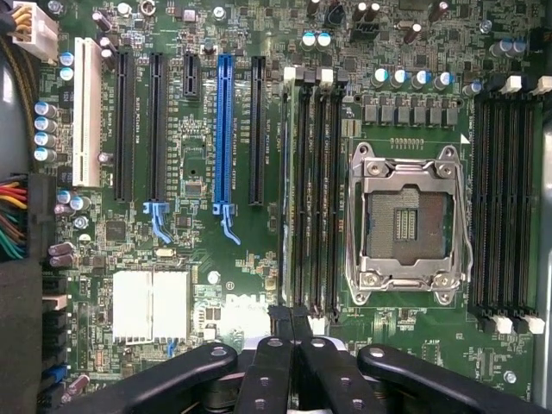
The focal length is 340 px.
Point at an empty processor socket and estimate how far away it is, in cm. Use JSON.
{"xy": [406, 222], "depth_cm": 21.7}
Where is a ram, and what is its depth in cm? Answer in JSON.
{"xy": [285, 197], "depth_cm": 20.9}
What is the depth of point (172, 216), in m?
0.214
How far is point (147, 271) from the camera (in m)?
0.213
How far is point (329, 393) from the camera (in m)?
0.079
